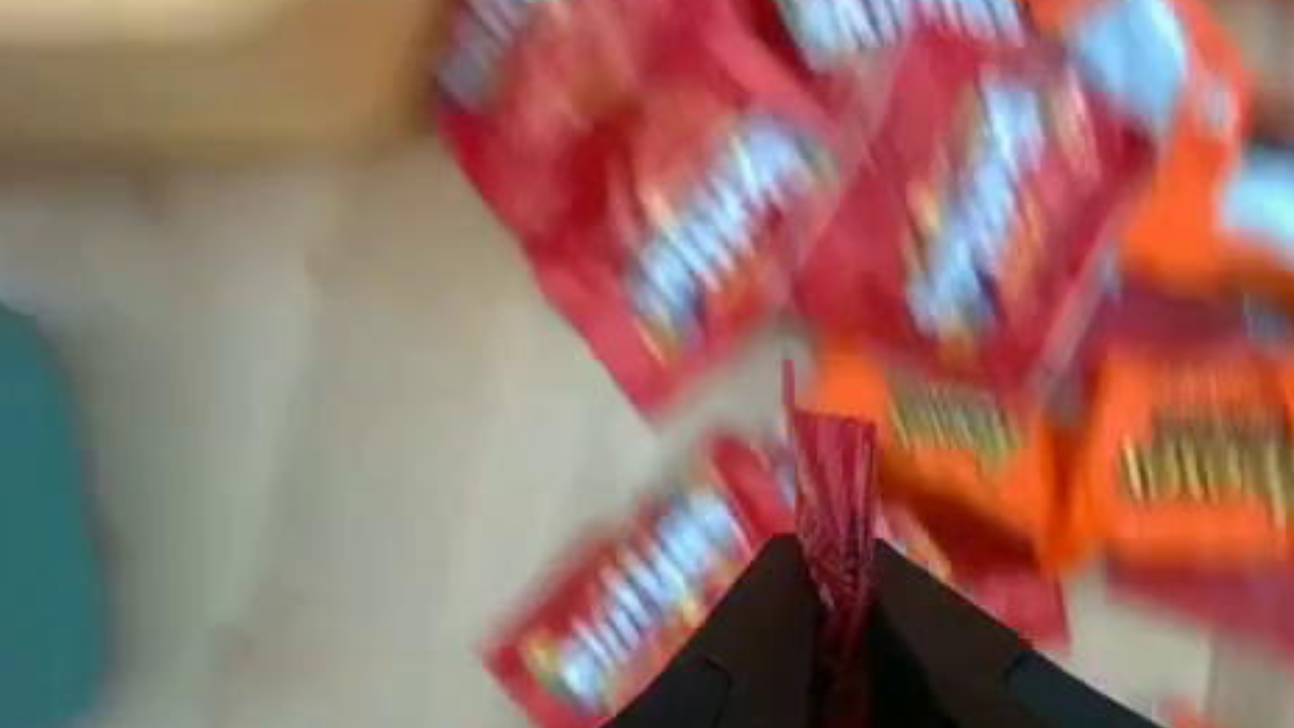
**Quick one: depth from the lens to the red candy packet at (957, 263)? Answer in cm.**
That's 21.0 centimeters.

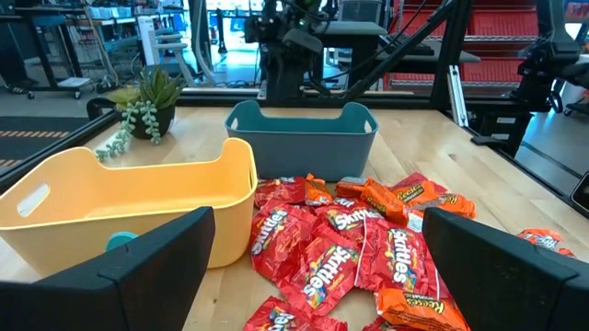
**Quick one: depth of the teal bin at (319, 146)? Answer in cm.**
That's 37.5 centimeters.

